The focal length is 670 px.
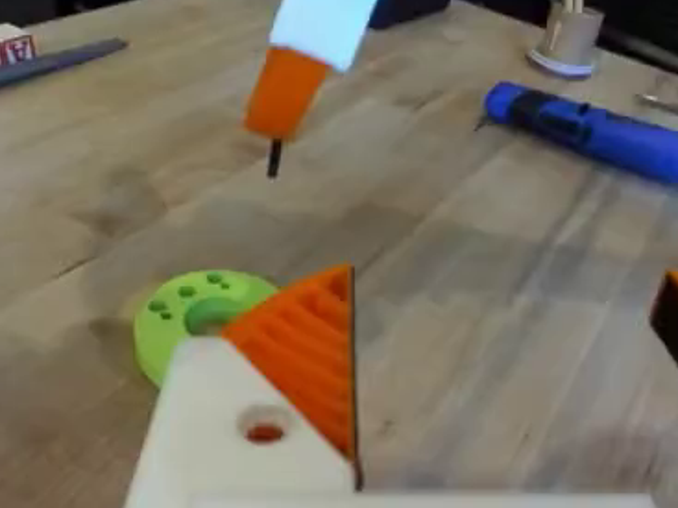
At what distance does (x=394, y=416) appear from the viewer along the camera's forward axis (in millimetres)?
357

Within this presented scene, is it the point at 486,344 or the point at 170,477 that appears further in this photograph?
the point at 486,344

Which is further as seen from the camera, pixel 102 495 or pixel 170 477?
pixel 102 495

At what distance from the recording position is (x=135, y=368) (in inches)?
14.10

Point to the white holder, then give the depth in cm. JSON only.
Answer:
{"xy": [226, 453], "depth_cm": 10.8}

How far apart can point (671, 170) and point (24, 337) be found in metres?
0.530

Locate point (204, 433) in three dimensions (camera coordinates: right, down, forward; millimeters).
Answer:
(-22, 30, 112)

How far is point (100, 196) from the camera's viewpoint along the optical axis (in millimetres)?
472

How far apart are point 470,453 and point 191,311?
168mm

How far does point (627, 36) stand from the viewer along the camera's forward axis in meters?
1.711

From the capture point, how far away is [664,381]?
40.8cm

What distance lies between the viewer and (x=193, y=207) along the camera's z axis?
47.7 centimetres

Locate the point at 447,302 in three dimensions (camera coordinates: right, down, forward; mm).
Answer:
(71, 31, 438)

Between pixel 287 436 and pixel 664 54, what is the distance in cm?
182.5

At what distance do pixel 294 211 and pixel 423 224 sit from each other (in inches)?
3.82

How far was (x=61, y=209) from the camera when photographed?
45.4 cm

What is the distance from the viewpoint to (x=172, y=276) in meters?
0.418

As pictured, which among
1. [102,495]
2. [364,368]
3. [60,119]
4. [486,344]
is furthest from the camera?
[60,119]
